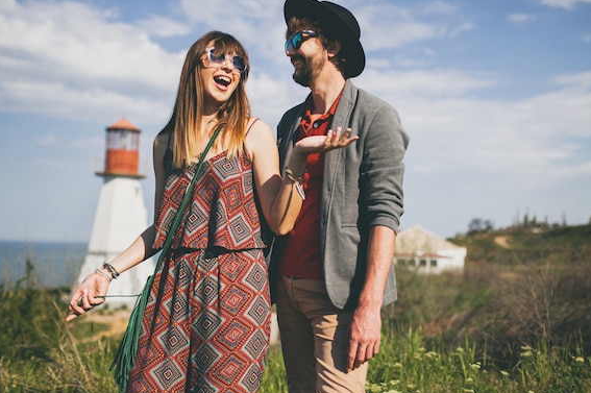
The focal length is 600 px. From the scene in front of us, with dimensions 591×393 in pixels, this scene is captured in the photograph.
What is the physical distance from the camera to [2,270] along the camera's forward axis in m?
9.03

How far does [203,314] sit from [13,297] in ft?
17.6

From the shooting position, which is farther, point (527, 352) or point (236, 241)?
point (527, 352)

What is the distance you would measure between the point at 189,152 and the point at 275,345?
5643 millimetres

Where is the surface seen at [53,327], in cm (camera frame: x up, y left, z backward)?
(-146, 269, -665)

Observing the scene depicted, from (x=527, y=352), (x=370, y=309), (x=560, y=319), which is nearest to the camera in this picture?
(x=370, y=309)

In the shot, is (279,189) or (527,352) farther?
(527,352)

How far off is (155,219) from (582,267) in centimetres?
722

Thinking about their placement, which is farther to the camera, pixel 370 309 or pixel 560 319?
pixel 560 319

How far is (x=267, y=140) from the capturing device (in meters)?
2.64

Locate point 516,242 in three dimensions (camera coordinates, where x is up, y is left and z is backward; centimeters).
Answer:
(-157, -758, -2065)

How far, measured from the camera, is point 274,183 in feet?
8.40

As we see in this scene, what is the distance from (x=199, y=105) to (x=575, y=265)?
7.65 m

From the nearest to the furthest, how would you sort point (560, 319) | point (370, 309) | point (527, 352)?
point (370, 309) → point (527, 352) → point (560, 319)

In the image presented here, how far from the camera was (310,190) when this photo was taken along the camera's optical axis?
2635 millimetres

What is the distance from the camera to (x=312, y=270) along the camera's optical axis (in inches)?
102

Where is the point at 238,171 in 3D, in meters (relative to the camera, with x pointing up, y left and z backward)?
(0.11, 0.25, -2.56)

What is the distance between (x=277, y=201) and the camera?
2.45 metres

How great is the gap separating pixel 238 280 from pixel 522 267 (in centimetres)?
546

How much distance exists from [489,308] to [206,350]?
21.2ft

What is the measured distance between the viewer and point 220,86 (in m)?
2.71

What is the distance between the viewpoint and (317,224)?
260 cm

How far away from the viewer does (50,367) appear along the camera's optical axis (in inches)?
197
